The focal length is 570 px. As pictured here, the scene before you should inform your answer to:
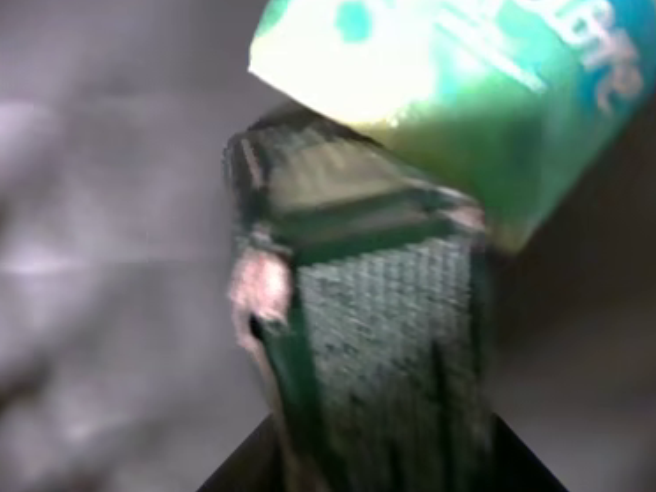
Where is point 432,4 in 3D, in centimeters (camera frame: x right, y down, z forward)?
(1.4, -3.2, 7.4)

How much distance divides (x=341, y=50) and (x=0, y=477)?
0.409 feet

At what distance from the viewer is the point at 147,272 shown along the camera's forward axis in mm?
122

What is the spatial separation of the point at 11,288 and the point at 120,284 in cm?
2.2

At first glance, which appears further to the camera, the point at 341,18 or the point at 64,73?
the point at 64,73

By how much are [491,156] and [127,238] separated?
7.6 cm

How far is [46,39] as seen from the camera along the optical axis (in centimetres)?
10.7

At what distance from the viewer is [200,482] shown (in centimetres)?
13.8

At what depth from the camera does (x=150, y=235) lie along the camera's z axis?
0.119 metres

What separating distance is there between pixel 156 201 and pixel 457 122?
6.6 centimetres

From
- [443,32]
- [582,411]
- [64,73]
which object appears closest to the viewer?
[443,32]

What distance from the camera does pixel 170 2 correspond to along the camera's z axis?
0.105 m

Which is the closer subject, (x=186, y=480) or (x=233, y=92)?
(x=233, y=92)

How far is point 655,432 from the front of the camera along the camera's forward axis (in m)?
0.135

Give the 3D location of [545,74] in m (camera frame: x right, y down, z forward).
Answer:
(0.030, -0.023, 0.075)

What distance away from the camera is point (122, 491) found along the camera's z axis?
0.139 meters

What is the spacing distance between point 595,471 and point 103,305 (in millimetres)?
123

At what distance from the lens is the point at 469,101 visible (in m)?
0.077

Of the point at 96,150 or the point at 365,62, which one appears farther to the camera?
the point at 96,150

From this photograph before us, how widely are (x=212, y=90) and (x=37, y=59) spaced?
31 mm

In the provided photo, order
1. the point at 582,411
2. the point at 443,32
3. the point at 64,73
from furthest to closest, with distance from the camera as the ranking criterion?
the point at 582,411
the point at 64,73
the point at 443,32

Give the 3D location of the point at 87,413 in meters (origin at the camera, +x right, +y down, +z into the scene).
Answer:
(-0.053, 0.037, 0.132)

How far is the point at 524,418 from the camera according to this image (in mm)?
134
